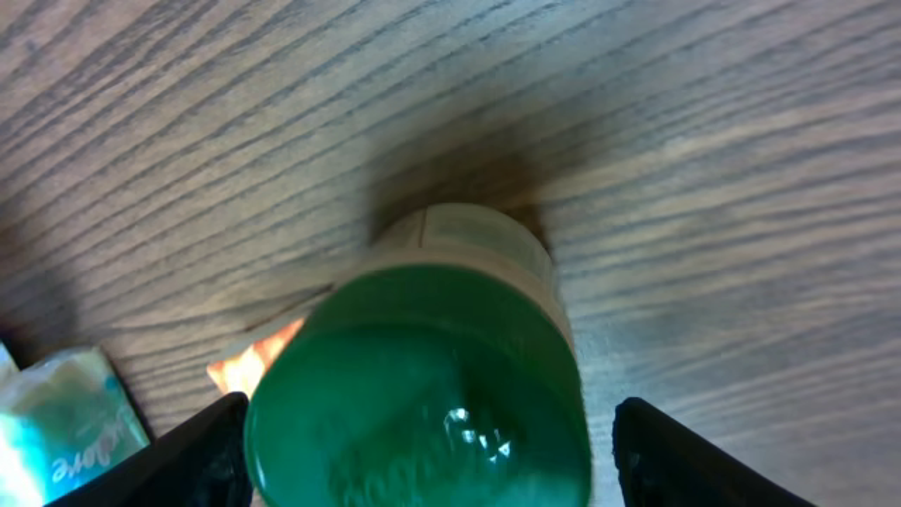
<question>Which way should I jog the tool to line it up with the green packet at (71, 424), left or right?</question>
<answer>That's left.</answer>
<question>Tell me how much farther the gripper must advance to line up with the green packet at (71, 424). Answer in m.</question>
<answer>0.054 m forward.</answer>
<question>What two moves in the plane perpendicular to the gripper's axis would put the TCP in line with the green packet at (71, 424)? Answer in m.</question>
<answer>It's 0.140 m left and 0.058 m down.</answer>
